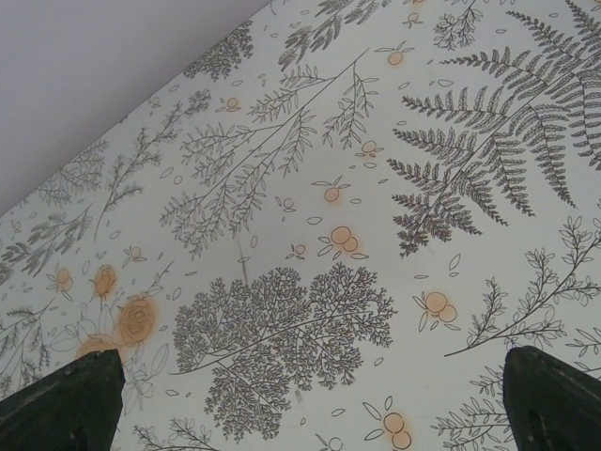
Point 598,365 lies at roughly 0.171 m from the camera.
The camera's distance to point 419,110 comes out to 0.223 m.
Point 383,213 appears at a camera distance of 0.218 m.
The depth of point 245,108 is 0.263 m.
In this image, the depth of point 141,23 is roughly 0.260 m.
